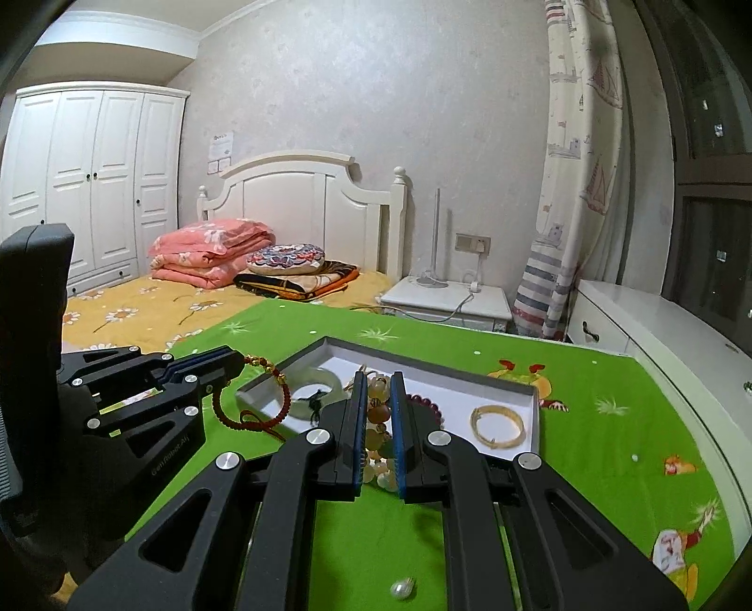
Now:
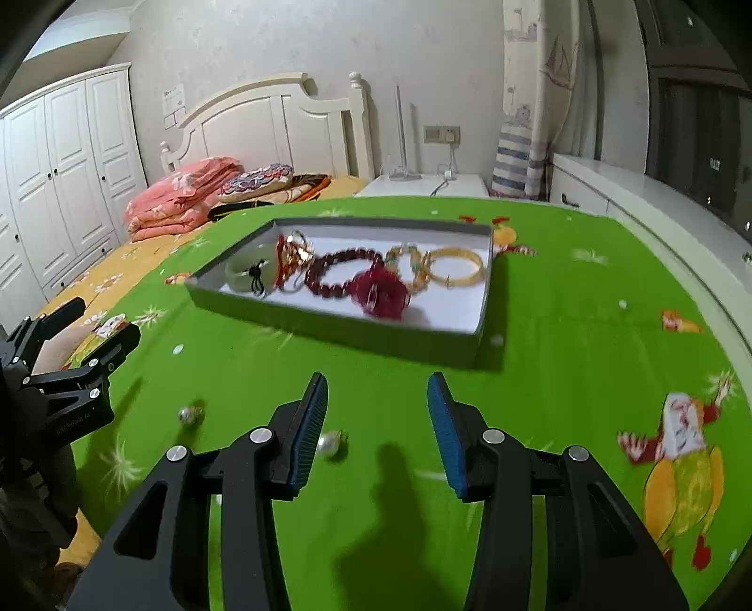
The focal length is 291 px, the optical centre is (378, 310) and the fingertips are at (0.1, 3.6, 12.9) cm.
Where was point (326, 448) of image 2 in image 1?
[400, 592]
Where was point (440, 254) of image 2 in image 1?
[486, 411]
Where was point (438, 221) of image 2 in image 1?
[487, 375]
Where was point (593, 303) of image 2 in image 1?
[612, 458]
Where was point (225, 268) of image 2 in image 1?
[275, 383]
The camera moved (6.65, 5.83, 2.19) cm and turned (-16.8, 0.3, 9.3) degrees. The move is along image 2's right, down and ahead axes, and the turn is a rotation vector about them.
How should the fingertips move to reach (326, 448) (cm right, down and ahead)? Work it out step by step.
Same point in image 1: (400, 592)
Lens distortion: too large to triangulate
Depth by eye ≈ 14.1 cm
Right of the camera ≈ -2.8 cm
Down from the camera ≈ 7.4 cm
Offset = (right, down, depth) - fingertips = (-2.8, 7.4, 14.1) - (0.1, 3.6, 12.9) = (-2.9, 3.8, 1.2) cm
If I closed now, would that point be between the fingertips? no
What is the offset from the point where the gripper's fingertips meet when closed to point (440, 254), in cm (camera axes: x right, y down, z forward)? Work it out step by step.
Same point in image 1: (486, 411)
Lens distortion: too large to triangulate
Depth by eye ≈ 28.8 cm
Right of the camera ≈ 6.4 cm
Down from the camera ≈ -5.7 cm
Offset = (right, down, depth) - fingertips = (6.4, -5.7, 28.8) - (0.1, 3.6, 12.9) = (6.3, -9.3, 15.9) cm
If I closed now, would that point be between the fingertips? no
